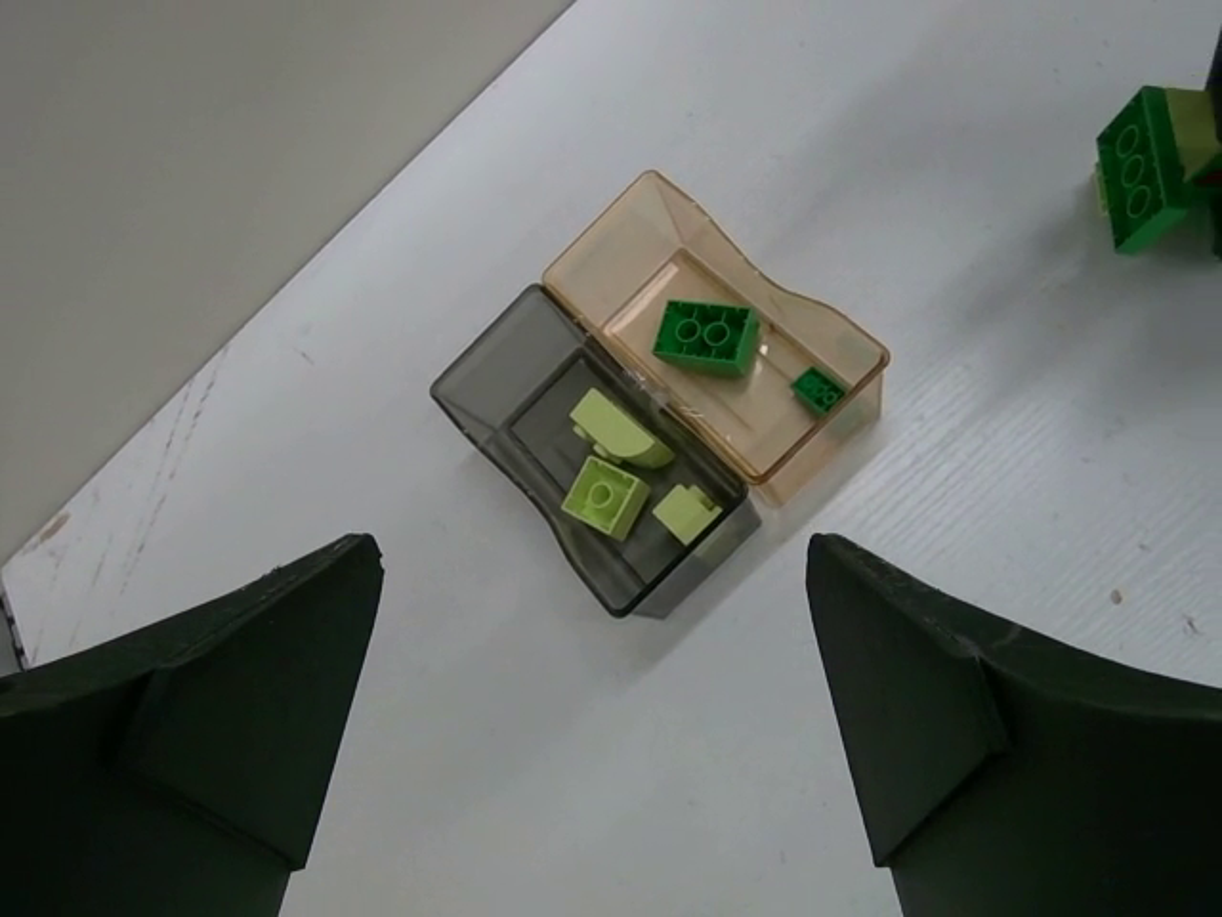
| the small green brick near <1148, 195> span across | 0.035 m |
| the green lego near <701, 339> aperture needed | 0.051 m |
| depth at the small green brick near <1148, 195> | 0.310 m |
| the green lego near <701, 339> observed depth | 0.388 m |
